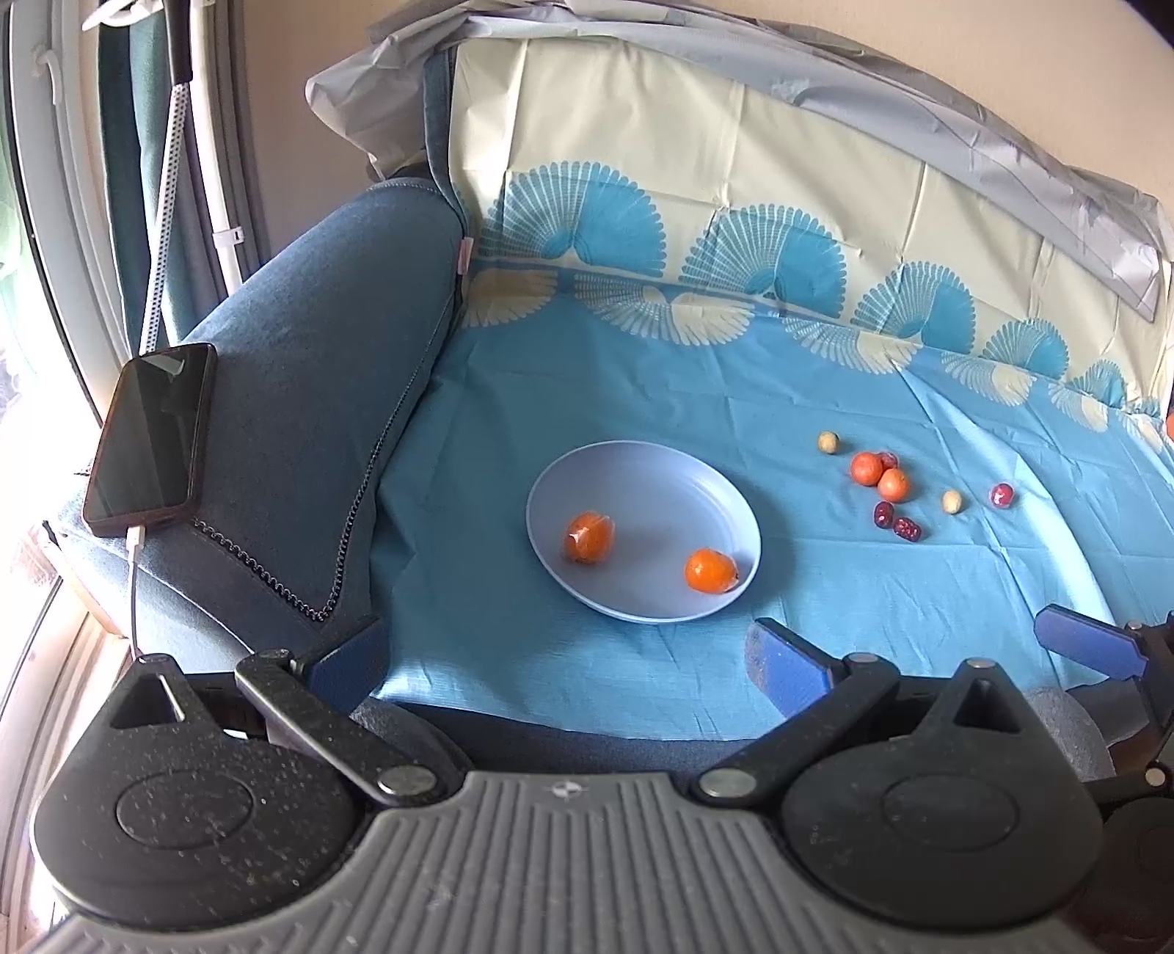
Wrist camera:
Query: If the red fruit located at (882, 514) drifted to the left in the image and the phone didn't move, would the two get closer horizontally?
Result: yes
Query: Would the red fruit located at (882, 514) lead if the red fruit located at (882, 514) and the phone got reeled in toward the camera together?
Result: no
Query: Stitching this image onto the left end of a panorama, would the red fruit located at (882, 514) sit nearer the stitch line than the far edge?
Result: yes
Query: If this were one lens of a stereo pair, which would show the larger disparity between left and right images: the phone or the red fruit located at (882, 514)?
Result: the phone
